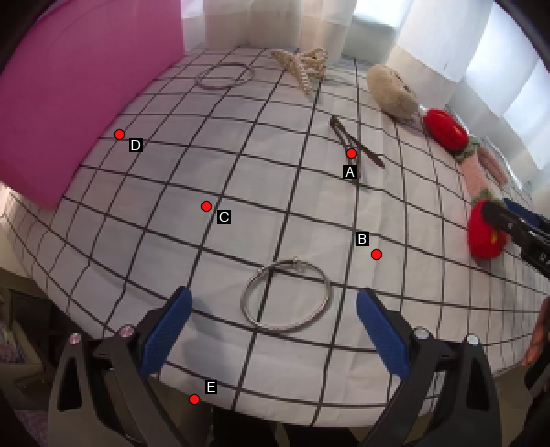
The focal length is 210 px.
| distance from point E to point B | 15 cm |
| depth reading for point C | 14 cm |
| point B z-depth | 13 cm |
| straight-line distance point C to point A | 12 cm |
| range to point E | 9 cm |
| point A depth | 16 cm |
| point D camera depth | 16 cm |
